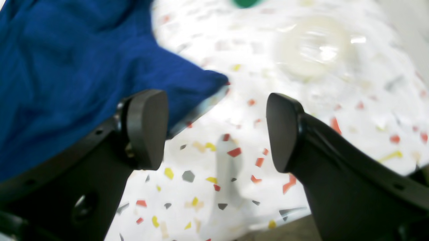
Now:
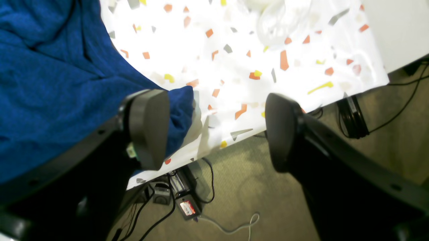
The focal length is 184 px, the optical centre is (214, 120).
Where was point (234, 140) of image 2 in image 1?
[285, 220]
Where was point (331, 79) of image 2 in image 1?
[398, 148]
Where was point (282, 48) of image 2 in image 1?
[330, 114]
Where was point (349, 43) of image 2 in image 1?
[413, 107]
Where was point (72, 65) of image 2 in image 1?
hidden
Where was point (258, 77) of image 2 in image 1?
hidden
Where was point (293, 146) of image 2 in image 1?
on the gripper
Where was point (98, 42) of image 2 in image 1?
hidden
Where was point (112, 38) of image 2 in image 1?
hidden
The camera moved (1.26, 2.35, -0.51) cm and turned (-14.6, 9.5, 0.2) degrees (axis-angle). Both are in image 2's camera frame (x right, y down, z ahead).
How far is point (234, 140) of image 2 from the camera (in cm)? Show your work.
In image 1: (285, 220)
Lens distortion: small
With the camera's turn undone = (285, 220) rotated by (14.6, -9.5, -0.2) degrees = (247, 162)
Parallax in y = 162 - 140 = 22 px
Pixels from centre = 162 - 120 = 42 px
Depth = (focal length · move down - pixels from centre · move ahead) / parallax = (184 · 2.35 - 42 · (-0.51)) / 22 = (432.4 - (-21.42)) / 22 = 453.82 / 22 = 20.6 cm
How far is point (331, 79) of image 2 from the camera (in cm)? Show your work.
In image 1: (398, 148)
Lens distortion: small
With the camera's turn undone = (398, 148) rotated by (14.6, -9.5, -0.2) degrees = (345, 100)
Parallax in y = 100 - 79 = 21 px
Pixels from centre = 100 - 120 = -20 px
Depth = (focal length · move down - pixels from centre · move ahead) / parallax = (184 · 2.35 - (-20) · (-0.51)) / 21 = (432.4 - 10.2) / 21 = 422.2 / 21 = 20.1 cm
